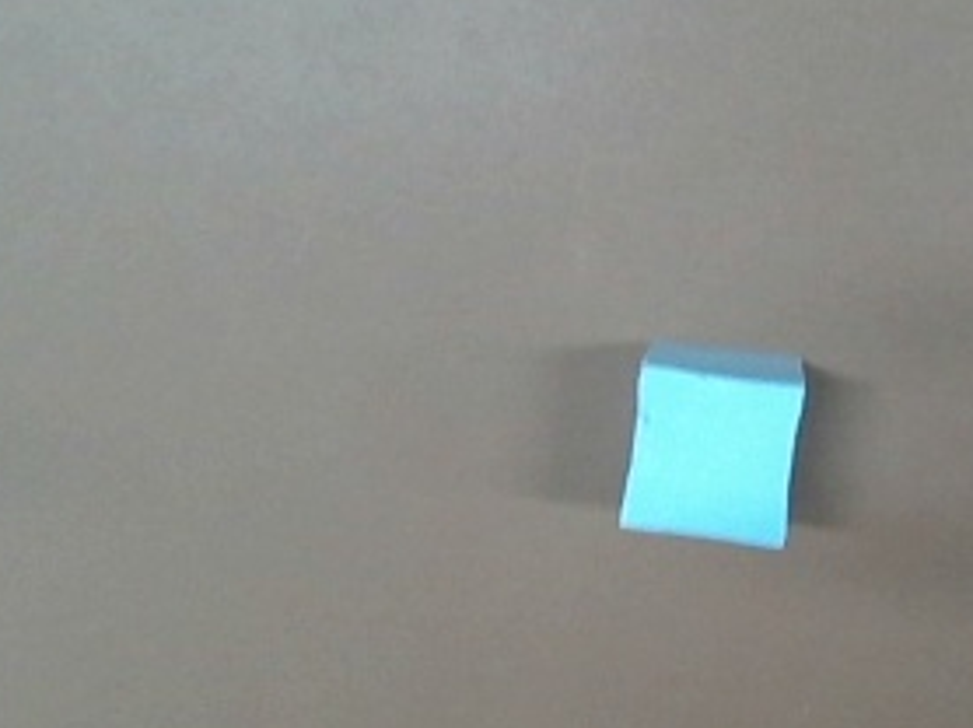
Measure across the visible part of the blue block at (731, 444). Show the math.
Physical size ≈ 5.6 cm
Endpoints: (635, 432), (791, 453)
Apparent size = sqrt((791 - 635)^2 + (453 - 432)^2) = 157 px
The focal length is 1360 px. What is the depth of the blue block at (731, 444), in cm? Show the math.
Depth = focal length * physical size / apparent size = 1360 * 5.6 / 157 = 48.5 cm
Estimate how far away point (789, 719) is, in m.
0.566
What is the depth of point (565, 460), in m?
0.547
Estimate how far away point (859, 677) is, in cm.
56.1
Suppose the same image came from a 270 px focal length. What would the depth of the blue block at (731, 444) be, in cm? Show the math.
Depth = focal length * physical size / apparent size = 270 * 5.6 / 157 = 9.6 cm
